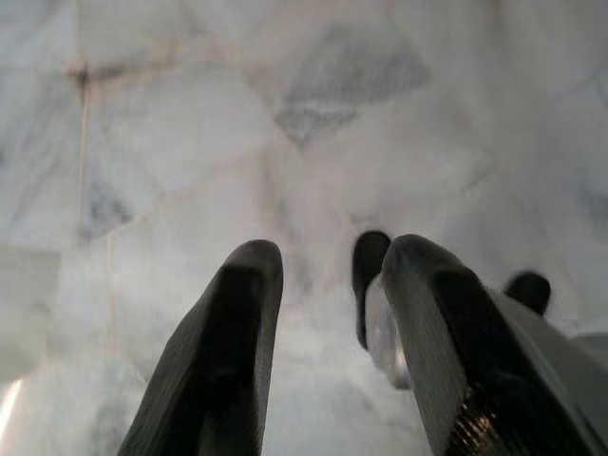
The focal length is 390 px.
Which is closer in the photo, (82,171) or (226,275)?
(226,275)

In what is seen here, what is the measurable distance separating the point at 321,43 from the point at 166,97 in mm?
284

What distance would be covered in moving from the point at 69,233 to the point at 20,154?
0.568 feet

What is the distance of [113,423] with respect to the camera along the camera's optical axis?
2.289 feet

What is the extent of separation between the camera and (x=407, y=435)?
25.87 inches

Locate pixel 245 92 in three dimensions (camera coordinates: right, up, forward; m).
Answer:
(-0.106, 0.232, 0.664)

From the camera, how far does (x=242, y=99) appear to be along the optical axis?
0.66 metres

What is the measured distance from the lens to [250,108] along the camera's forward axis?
664 millimetres

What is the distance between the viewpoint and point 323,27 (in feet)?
2.14

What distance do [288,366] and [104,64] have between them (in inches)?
24.67

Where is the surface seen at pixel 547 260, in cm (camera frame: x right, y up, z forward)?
(39.9, -5.5, 63.6)

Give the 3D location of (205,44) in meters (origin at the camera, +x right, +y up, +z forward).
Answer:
(-0.176, 0.318, 0.667)

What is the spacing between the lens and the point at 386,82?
0.65m

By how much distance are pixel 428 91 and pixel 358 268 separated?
0.32 m

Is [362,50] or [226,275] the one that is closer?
[226,275]

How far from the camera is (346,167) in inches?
25.77

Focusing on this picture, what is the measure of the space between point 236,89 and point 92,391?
0.60m

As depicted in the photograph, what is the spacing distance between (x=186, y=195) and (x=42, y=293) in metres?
0.33

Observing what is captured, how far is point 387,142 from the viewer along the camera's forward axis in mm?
649

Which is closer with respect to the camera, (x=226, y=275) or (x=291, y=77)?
(x=226, y=275)

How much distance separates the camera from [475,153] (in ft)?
2.10
